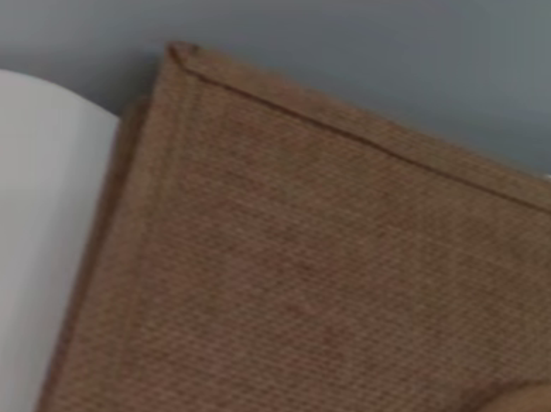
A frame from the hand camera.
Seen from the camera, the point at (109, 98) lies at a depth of 13.4 inches.
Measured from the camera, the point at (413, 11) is 13.1 inches away.
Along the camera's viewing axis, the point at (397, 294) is 11.2 inches out.
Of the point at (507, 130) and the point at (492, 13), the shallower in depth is the point at (492, 13).
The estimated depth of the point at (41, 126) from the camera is 11.8 inches.
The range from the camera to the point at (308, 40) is 13.2 inches.
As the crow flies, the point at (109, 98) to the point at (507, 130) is 7.3 inches.
